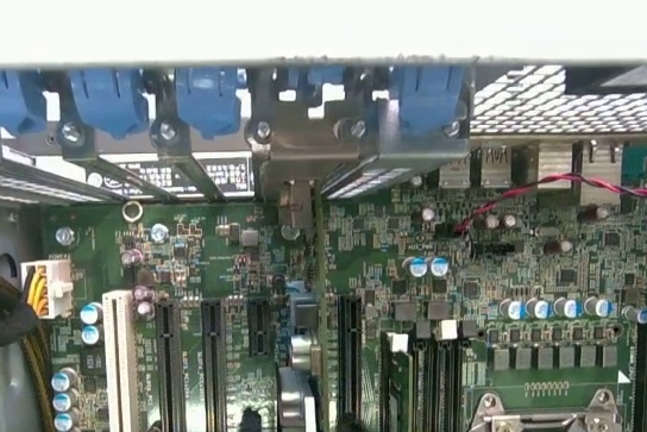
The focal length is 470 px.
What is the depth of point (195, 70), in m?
0.08
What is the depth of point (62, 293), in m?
0.19
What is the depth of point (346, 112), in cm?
9.9
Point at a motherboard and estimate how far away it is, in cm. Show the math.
Position in the image: (476, 342)
Edge pixels: (53, 383), (642, 330)
Apparent span = √((642 − 53)² + (383 − 330)²) = 591 px
Real span ≈ 27.3 cm
Depth = focal length × real span ÷ apparent span = 470 × 27.3 ÷ 591 = 21.7 cm
